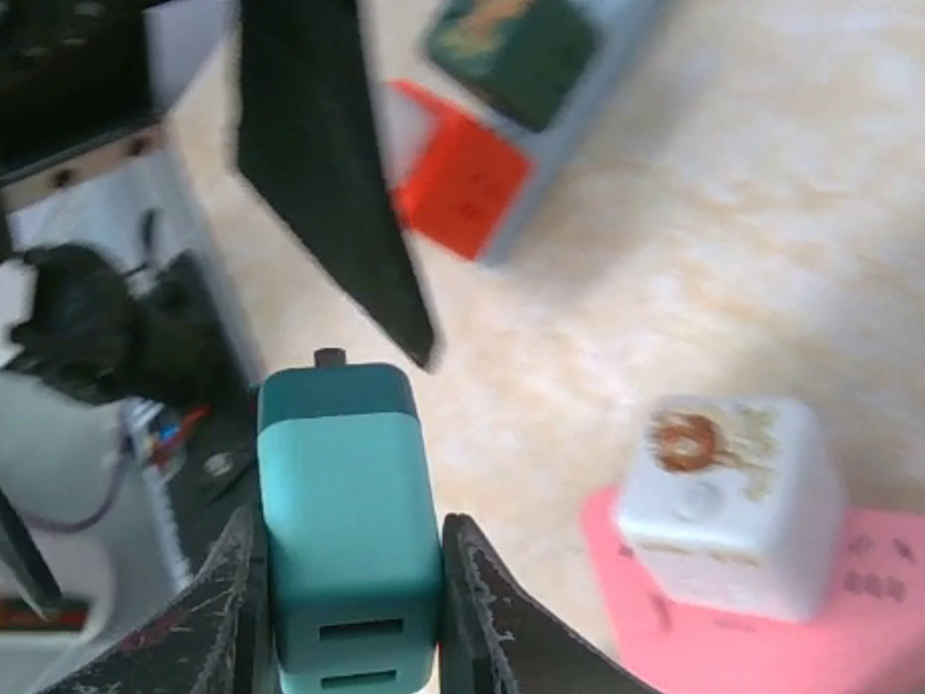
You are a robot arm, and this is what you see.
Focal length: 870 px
What's the distance to the white plug at pixel (734, 503) from the camera position?
0.269 meters
Not the length, the width: how wide is the white plug at pixel (734, 503)?
0.074 meters
